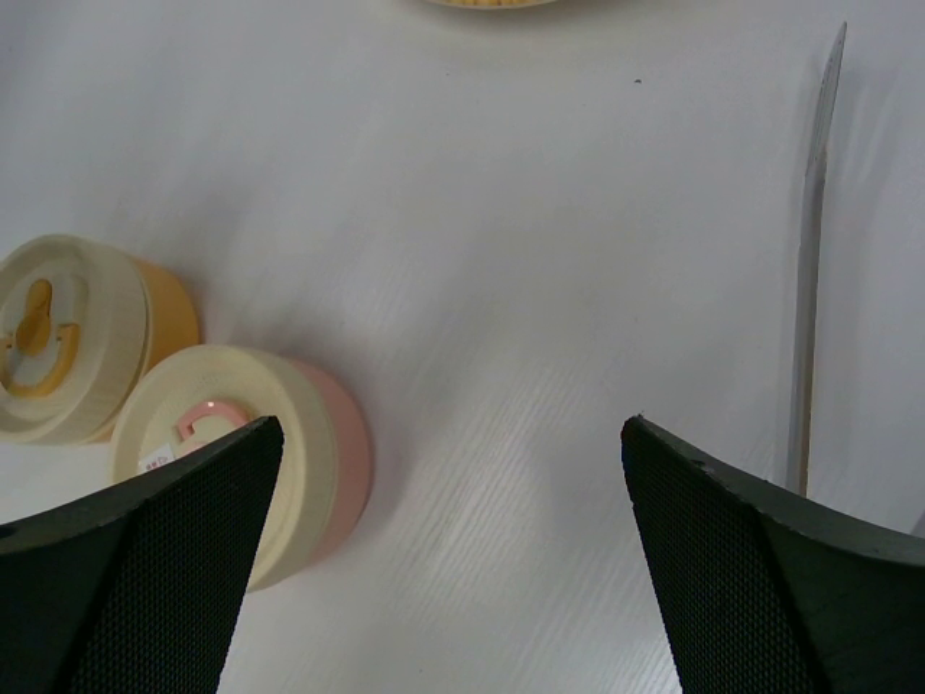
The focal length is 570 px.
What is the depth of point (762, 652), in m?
0.082
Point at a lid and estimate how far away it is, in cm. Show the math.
Pixel: (72, 292)
Edge pixels: (73, 237), (73, 441)
Span in pixels = 441 - 237 = 204 px
True span ≈ 11.0 cm
Depth = focal length * true span / span in pixels = 570 * 11.0 / 204 = 30.7 cm
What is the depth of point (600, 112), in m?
0.277
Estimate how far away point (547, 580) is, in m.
0.255
